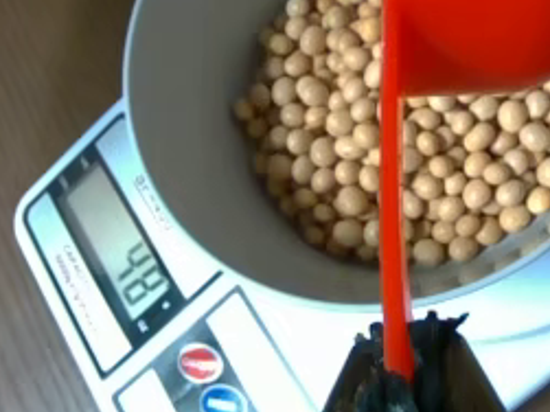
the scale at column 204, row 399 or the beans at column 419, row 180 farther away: the scale
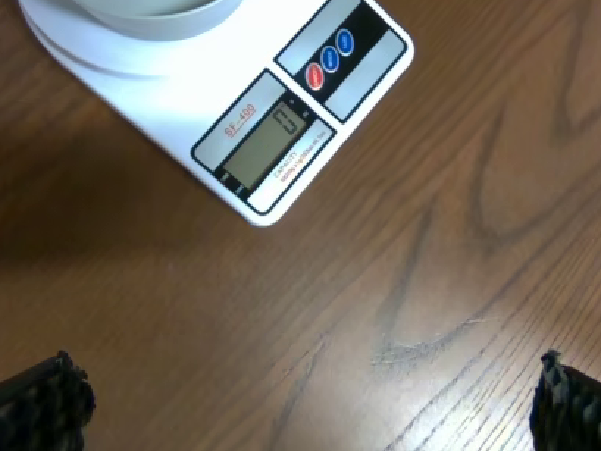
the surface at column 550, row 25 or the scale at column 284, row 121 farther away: the surface at column 550, row 25
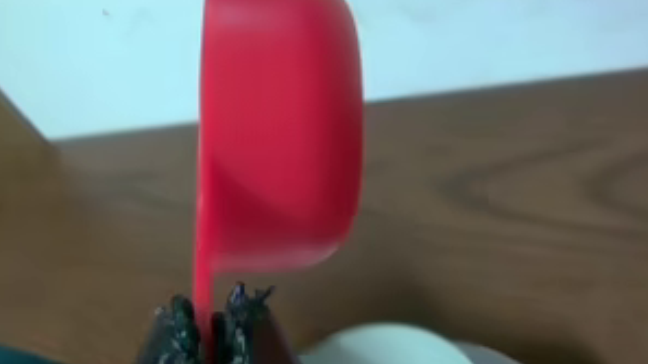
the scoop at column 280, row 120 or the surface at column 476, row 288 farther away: the surface at column 476, row 288
